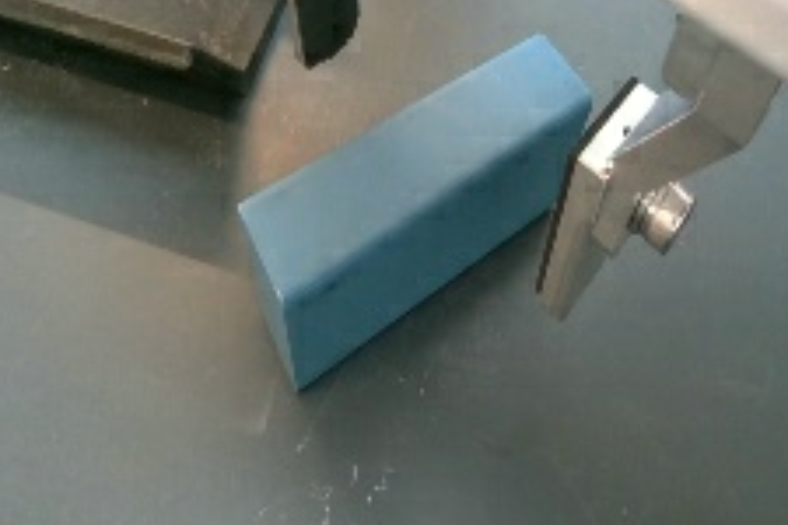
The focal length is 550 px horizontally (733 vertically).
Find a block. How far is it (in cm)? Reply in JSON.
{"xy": [344, 246], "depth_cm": 13.0}
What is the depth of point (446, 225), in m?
0.148
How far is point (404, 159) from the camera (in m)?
0.143
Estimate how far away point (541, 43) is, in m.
0.166
